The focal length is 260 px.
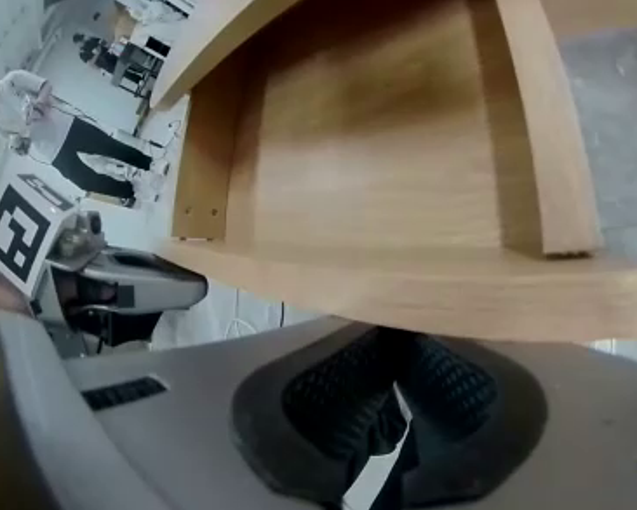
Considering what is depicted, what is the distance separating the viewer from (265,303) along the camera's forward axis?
3.037ft

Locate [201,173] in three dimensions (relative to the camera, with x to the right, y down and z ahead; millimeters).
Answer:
(-149, -92, 315)

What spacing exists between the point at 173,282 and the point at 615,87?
707 mm

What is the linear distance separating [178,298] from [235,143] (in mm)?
208

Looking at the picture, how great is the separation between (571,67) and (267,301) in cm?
105.5

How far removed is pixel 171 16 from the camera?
91.93 inches

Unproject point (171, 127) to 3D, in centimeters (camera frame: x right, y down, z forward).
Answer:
(-147.5, -108.5, 226.1)

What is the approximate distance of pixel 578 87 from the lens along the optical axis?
0.253 metres

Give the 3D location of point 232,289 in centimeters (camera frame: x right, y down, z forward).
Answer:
(-33.8, 14.3, 109.1)

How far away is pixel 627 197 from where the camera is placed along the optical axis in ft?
0.748

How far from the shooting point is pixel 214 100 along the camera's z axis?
305 mm

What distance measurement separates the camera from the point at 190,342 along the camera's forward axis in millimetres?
1368

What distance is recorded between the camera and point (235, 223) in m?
0.322

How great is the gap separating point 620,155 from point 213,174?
63.8 cm

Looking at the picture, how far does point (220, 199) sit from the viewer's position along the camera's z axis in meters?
0.335

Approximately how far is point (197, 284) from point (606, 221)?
0.557 metres

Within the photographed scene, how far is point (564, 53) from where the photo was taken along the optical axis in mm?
254

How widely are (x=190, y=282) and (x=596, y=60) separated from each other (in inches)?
28.58
